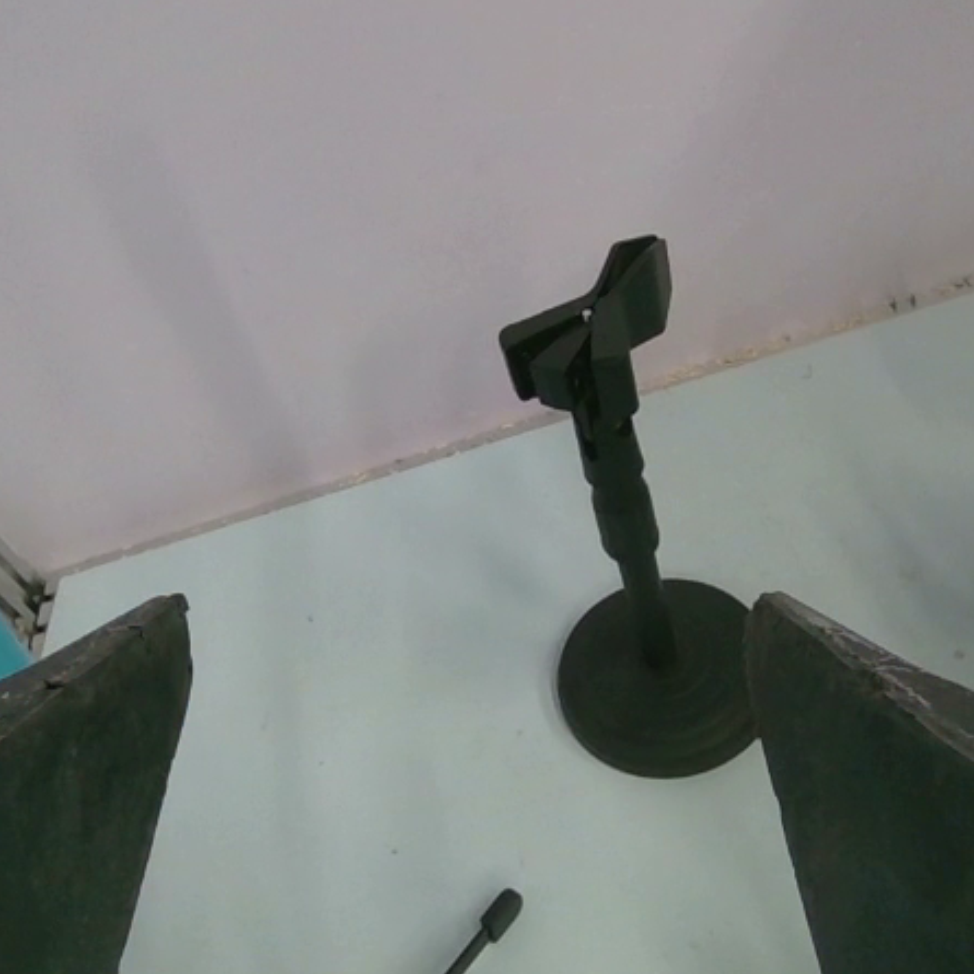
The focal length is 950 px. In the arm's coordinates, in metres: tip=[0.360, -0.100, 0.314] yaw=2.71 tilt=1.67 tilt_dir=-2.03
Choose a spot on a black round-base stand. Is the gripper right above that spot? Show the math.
Black round-base stand: at (629, 543)
Going straight down, the gripper lands: below the picture
Gap right in the picture ~ 0.014 m
Gap up in the picture ~ 0.178 m
Picture right, in the arm's axes = (cos(yaw), sin(yaw)) = (cos(2.71), sin(2.71)) = (-0.908, 0.418)
Picture up, in the arm's axes = (-sin(yaw), cos(yaw)) = (-0.418, -0.908)
Move = gap right * picture right + gap up * picture up = 0.014 * (-0.908, 0.418) + 0.178 * (-0.418, -0.908) = (-0.087, -0.156) m
Goal = tip + move = (0.360, -0.100) + (-0.087, -0.156) = (0.273, -0.256) m
Distance to move = sqrt((-0.087)**2 + (-0.156)**2) = 0.179 m
Lined up (within 0.02 m)? 0.179 >= 0.02, so no
